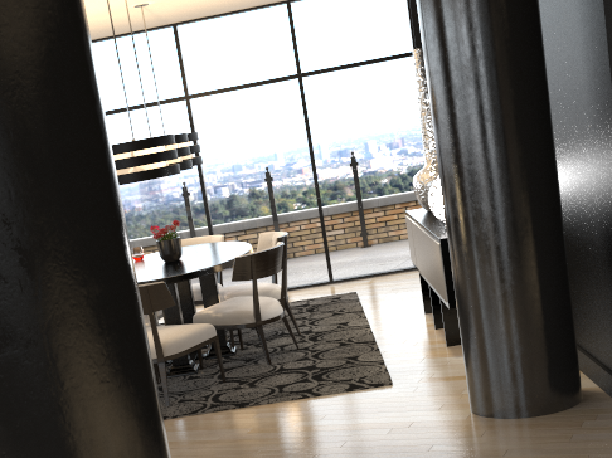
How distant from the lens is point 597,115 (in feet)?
17.6

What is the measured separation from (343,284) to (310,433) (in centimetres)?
518

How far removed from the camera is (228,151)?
1110cm

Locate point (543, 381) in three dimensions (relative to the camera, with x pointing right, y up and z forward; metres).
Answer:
(1.15, -0.75, 5.53)

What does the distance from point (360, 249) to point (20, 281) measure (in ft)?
30.2

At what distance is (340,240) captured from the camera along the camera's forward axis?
11.2 m

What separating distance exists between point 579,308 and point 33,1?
15.3 feet

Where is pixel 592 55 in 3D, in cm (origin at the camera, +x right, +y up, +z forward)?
(127, 76, 532)

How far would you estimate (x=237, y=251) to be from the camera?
27.1ft

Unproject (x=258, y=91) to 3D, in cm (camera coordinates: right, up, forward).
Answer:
(-47, 132, 1104)

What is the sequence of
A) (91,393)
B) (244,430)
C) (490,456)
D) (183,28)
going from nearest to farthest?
1. (91,393)
2. (490,456)
3. (244,430)
4. (183,28)

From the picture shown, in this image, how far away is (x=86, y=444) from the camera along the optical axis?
2.10 metres

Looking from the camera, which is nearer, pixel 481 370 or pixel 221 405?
pixel 481 370

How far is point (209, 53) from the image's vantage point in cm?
1100

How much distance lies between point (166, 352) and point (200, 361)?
37.0 inches

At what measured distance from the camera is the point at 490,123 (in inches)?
213

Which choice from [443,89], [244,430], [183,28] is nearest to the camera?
[443,89]

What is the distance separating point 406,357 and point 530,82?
242 cm

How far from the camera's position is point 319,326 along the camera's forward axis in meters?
8.83

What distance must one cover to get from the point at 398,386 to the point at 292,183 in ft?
15.8

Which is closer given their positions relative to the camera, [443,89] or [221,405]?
[443,89]

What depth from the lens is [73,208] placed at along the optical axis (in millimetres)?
2120
